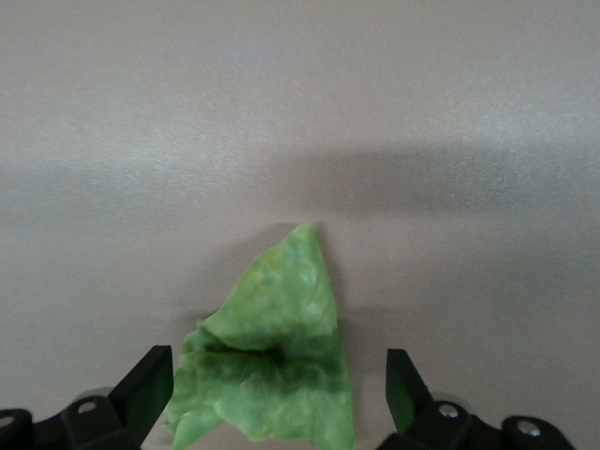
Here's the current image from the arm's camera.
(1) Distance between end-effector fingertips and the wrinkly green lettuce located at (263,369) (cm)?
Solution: About 0.9 cm.
